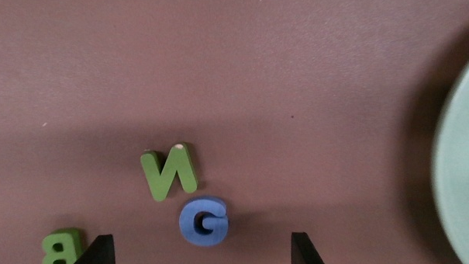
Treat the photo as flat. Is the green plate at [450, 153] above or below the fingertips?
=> Above
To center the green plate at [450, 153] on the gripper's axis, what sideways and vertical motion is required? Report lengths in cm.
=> Right by 14 cm / up by 5 cm
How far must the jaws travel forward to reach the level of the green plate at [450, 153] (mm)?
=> About 8 mm
